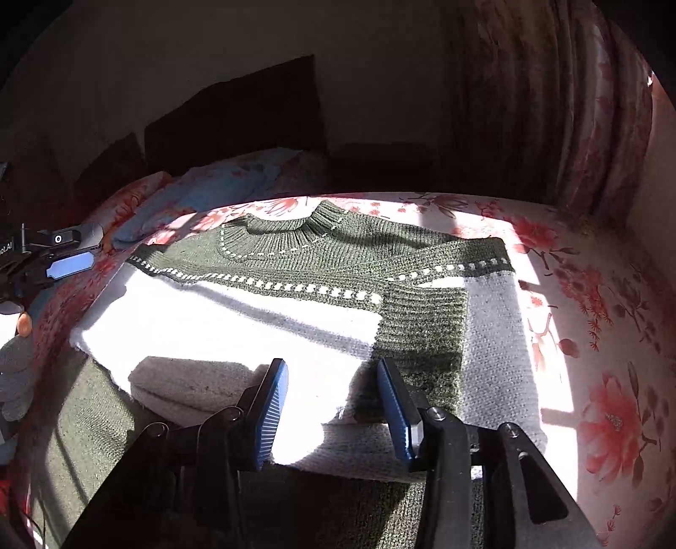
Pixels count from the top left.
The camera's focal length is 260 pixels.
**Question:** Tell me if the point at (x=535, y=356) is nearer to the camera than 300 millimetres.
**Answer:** yes

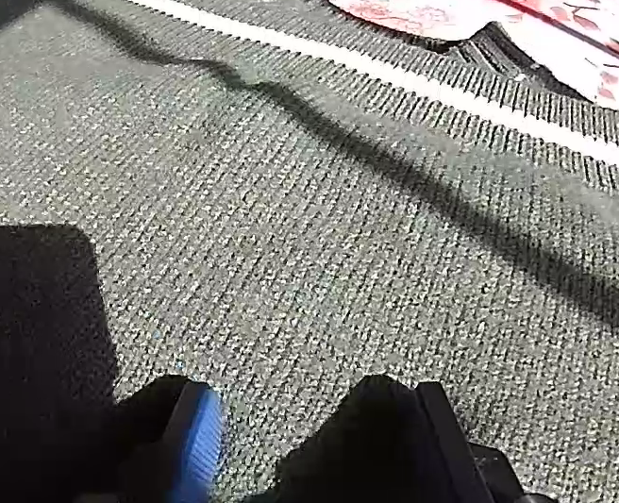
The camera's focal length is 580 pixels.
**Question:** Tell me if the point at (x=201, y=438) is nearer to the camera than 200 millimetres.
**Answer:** yes

